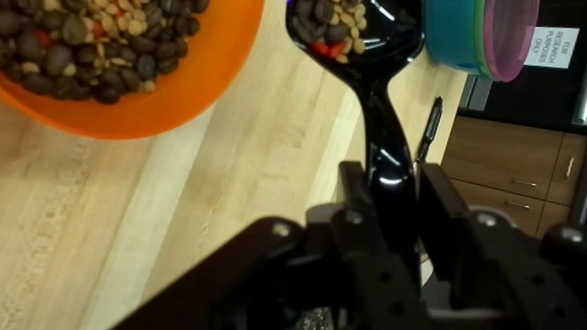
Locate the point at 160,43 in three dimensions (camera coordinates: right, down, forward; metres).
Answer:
(-0.051, -0.047, 0.190)

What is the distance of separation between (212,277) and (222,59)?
118mm

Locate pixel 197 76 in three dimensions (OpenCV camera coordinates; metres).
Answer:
(-0.038, -0.035, 0.197)

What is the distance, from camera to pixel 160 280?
0.248 metres

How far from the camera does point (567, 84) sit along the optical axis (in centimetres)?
217.3

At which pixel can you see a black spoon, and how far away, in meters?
(372, 76), 0.168 meters

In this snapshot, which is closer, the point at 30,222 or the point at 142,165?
the point at 30,222

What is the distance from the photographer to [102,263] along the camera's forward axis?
22.1 cm

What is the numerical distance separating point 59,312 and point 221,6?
0.144m

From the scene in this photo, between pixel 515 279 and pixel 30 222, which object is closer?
pixel 515 279

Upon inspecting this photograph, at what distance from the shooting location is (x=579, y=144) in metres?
2.046

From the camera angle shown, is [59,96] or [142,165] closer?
[59,96]

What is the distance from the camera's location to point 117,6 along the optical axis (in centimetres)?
18.3

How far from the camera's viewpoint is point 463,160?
2431 mm

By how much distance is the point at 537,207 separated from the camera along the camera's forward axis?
2.097 metres

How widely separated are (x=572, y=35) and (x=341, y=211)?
2.550 m

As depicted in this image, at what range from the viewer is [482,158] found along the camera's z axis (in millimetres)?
2360

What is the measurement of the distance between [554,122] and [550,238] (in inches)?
91.10
